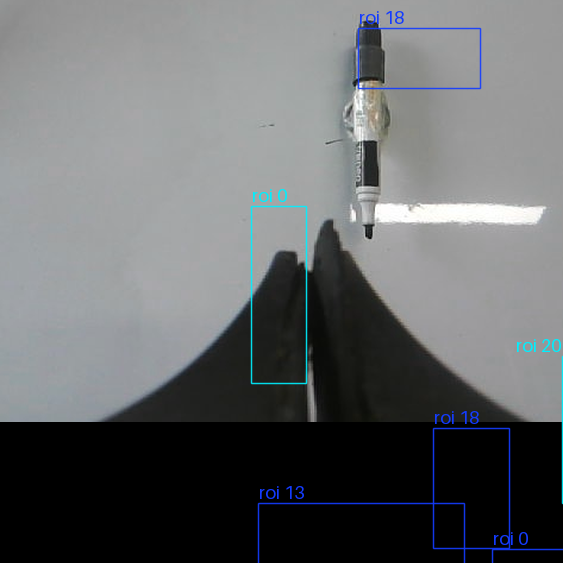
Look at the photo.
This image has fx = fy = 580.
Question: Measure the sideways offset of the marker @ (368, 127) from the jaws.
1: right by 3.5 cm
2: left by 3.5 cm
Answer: 1

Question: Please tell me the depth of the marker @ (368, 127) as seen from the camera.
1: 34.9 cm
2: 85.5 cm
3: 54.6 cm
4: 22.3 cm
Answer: 1

